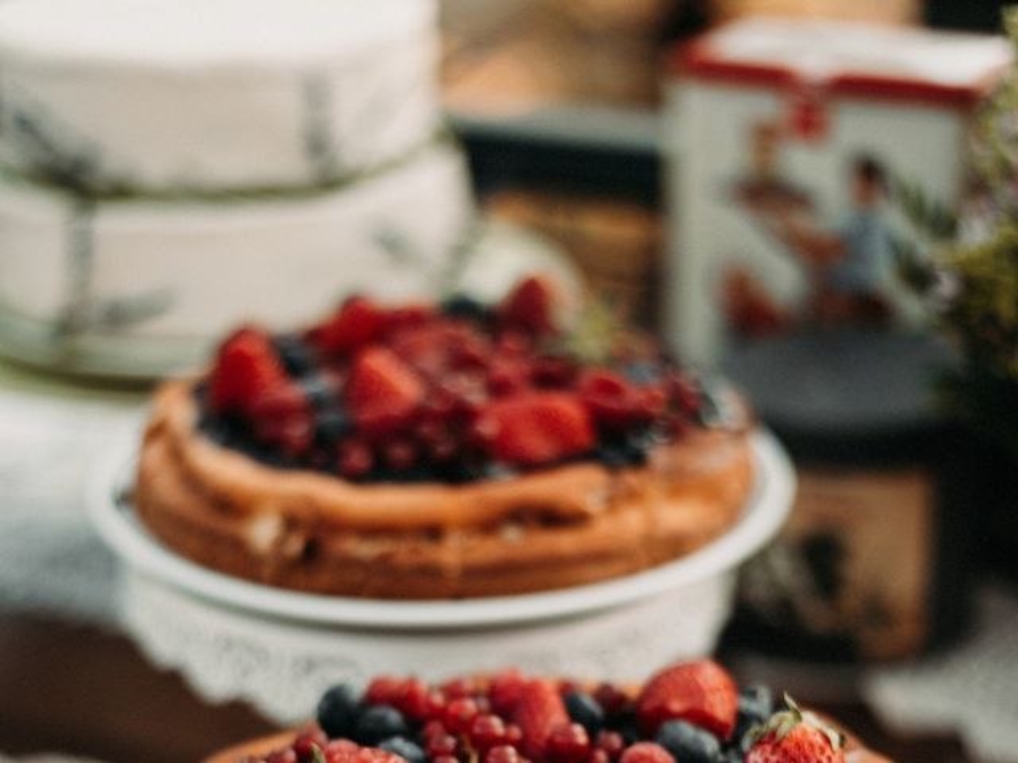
**Question:** How far apart are the strawberry at column 535, row 428 and the white cake stand at column 417, row 633 in real space, point to point?
**Answer:** 108 millimeters

**Question:** What's the depth to the lace doily at column 428, row 654?
**Answer:** 1020 millimeters

**Question:** Which sits in front relative to the camera, the tin box lid or the golden tart crust at column 430, row 514?
**Answer:** the golden tart crust

**Question:** Using depth, how far is the lace doily at column 428, row 654 from the berry tart at column 444, row 450?
**Answer:** 92 millimeters

**Question:** What's the z-distance of the berry tart at column 444, row 450 from the camera?
**Answer:** 1065 millimeters

